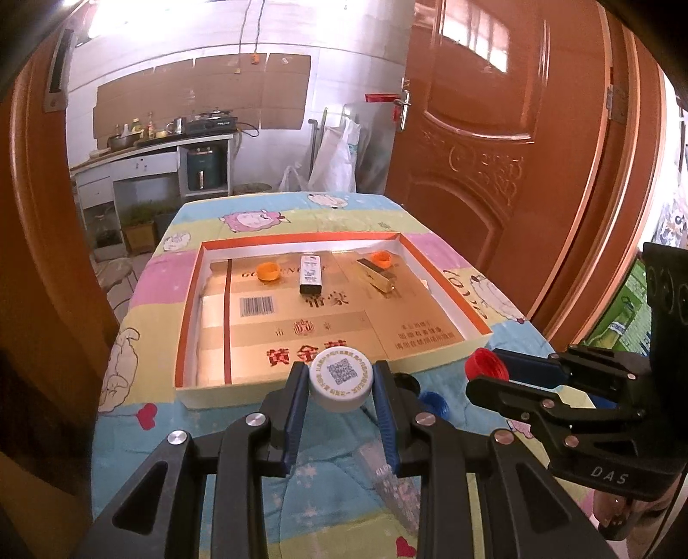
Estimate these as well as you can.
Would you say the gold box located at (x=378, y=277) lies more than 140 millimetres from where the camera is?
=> Yes
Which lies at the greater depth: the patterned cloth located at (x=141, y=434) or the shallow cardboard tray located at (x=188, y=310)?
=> The shallow cardboard tray
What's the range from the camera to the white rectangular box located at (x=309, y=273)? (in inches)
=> 12.3 inches
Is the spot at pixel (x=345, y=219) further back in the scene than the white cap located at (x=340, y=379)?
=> Yes
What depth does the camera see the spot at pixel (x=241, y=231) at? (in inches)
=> 16.6 inches
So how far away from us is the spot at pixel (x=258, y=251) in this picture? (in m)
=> 0.352 metres
